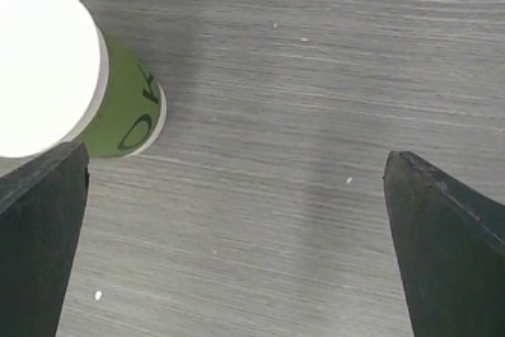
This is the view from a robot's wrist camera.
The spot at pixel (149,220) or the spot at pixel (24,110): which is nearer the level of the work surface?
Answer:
spot at pixel (149,220)
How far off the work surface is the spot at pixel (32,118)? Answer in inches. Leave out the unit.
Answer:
4.2
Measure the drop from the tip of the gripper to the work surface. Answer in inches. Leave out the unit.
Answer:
8.0
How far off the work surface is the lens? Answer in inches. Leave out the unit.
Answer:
13.6
